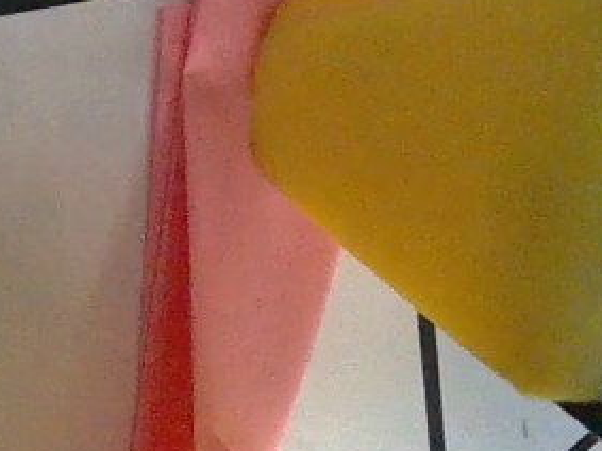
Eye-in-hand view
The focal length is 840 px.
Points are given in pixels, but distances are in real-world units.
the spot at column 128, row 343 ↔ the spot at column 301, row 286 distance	2.5 centimeters
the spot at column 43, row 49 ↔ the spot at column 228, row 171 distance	2.6 centimeters
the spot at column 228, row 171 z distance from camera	9.6 centimeters
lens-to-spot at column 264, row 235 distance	10.1 centimeters
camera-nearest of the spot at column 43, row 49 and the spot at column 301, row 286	The spot at column 43, row 49
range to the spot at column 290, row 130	8.6 centimeters
